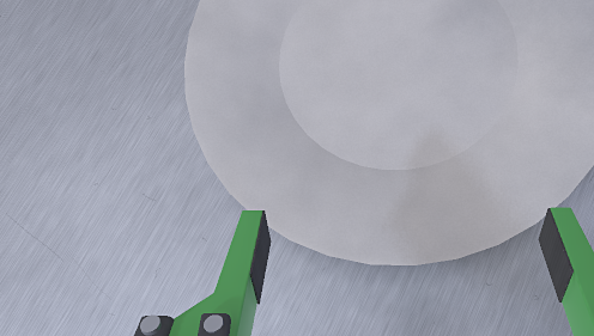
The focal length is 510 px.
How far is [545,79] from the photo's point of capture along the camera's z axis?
22.4cm

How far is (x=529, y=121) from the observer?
22.0 cm

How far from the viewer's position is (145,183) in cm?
26.3

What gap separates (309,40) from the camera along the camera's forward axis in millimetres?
261

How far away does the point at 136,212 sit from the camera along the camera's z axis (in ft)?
0.851

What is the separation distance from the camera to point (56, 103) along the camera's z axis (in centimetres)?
28.7

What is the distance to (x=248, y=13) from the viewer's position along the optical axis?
0.868 ft

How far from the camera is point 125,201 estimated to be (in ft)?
0.861
